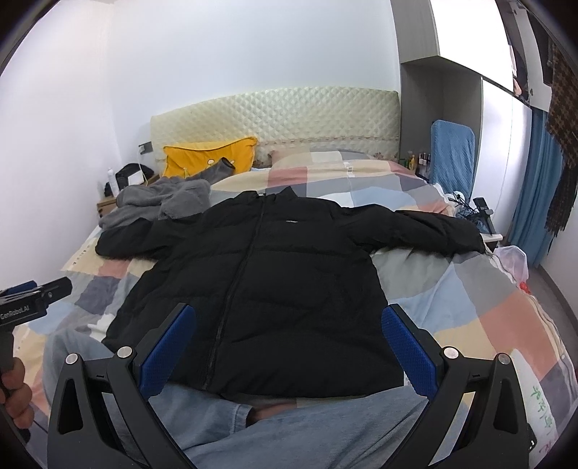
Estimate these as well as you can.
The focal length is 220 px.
Taking depth into account, pixel (152, 342) and the blue chair at (452, 159) are 1.398 meters apart.
From the lens, the blue chair at (452, 159) is about 0.931 meters away.
In terms of distance to the camera, between pixel (287, 89) and pixel (246, 408) the larger belongs to pixel (287, 89).
Between pixel (152, 342) and pixel (295, 205), the greater distance from the camera belongs to pixel (295, 205).
Measured in 3D, the distance from pixel (470, 299) to pixel (287, 89) is 1.404 meters.
The nearer to the camera, of pixel (470, 299) and pixel (339, 63), is pixel (470, 299).
The distance from the camera to pixel (167, 289) is 0.417 meters.
The straight-line distance between pixel (295, 205) and pixel (339, 63) is 1.166 meters.
